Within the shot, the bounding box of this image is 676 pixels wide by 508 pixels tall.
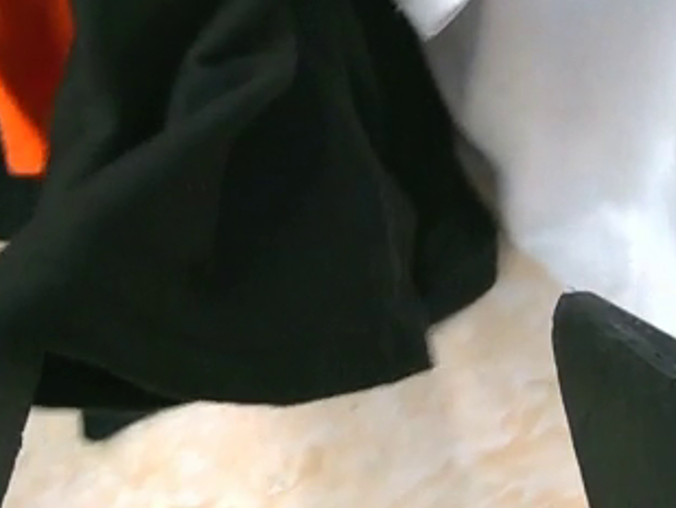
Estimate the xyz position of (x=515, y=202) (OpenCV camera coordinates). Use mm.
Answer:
(94, -28, 458)

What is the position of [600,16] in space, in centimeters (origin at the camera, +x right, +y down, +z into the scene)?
(10.8, -9.7, 34.6)

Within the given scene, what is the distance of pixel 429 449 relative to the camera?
458 millimetres

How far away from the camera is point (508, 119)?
40.2 centimetres

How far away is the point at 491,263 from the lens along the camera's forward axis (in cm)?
47.5

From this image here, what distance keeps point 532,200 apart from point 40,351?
0.351m

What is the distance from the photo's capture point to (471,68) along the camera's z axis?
38.1 cm

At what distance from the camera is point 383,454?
18.39 inches

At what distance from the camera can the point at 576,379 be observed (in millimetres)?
139

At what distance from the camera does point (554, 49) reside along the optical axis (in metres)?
0.361

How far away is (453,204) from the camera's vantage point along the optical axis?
1.510 ft

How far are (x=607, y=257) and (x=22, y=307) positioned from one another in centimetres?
36.8

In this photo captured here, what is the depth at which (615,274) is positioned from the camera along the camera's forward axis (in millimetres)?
445

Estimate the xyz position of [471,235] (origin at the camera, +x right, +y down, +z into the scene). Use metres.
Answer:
(0.072, -0.011, 0.464)
